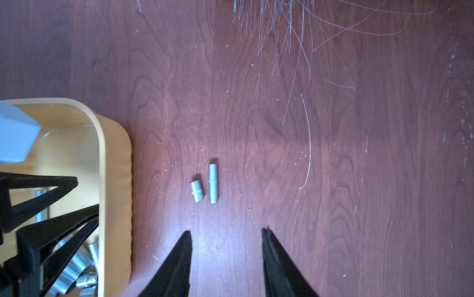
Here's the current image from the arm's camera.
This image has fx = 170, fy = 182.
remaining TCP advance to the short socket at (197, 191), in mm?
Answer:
100 millimeters
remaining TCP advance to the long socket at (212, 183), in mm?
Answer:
106 millimeters
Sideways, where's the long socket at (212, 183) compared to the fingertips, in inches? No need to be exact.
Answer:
left by 1 inch
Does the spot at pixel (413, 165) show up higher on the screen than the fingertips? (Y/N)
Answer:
Y
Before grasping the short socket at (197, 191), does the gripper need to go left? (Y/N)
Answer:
Y
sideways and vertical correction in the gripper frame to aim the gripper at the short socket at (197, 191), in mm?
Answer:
left by 43 millimeters, down by 52 millimeters
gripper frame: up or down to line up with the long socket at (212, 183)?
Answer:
down
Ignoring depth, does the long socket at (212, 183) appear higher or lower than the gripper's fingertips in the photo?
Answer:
higher
